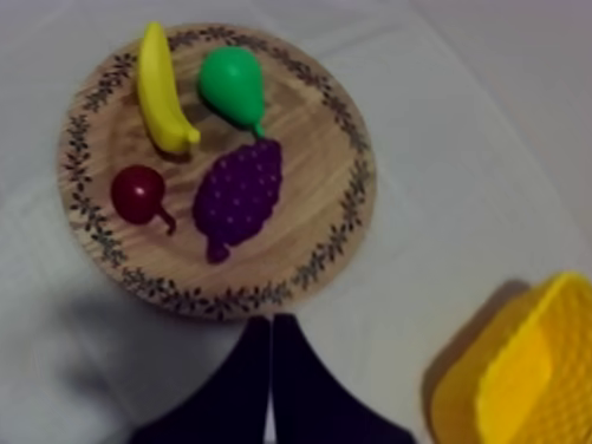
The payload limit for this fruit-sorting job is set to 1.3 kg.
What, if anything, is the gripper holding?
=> The gripper does not appear to be holding anything.
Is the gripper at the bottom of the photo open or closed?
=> The gripper looks closed, with its two dark fingers nearly meeting.
Can you tell if the board @ (319, 139) is more than 30 cm away from the camera?
=> yes
Which one's further back, the basket @ (541, 377) or the pear @ (232, 86)?
=> the basket
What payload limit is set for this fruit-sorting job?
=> The payload limit is 1.3 kg.
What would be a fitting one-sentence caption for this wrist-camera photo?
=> Toy fruits sit on a round, leaf-bordered wooden board near a yellow basket on a pale surface.
